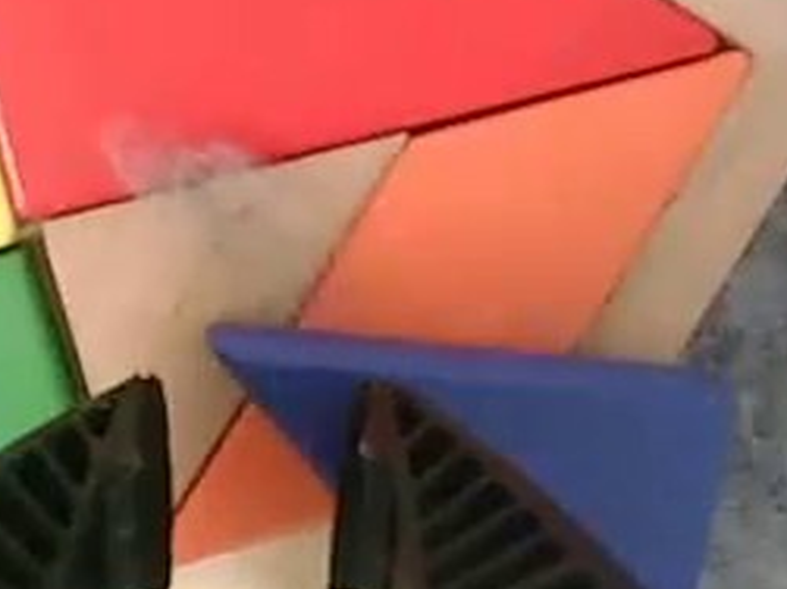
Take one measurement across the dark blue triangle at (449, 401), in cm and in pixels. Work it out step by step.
Actual span ≈ 4.7 cm
Edges: (268, 329), (717, 508)
Span in the image = √((717 − 268)² + (508 − 329)²) = 483 px
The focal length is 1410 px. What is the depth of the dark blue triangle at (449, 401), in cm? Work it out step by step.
Distance = focal length × actual span / span in the image = 1410 × 4.7 / 483 = 13.7 cm
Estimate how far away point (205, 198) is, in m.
0.133
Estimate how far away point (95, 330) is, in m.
0.134
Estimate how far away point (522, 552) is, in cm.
10.2
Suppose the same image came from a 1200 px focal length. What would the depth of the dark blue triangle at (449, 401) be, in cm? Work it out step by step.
Distance = focal length × actual span / span in the image = 1200 × 4.7 / 483 = 11.7 cm
